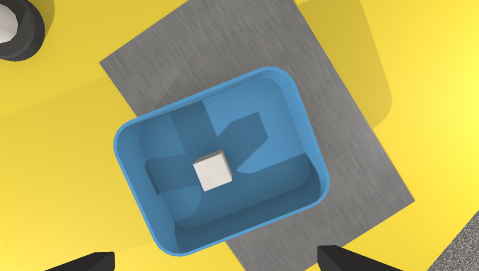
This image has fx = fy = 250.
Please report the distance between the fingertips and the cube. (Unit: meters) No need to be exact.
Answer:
Around 0.22 m to the cube.
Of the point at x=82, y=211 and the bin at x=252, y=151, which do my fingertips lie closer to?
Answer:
I'd say the bin.
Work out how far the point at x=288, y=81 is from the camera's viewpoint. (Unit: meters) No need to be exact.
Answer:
Roughly 0.30 m.
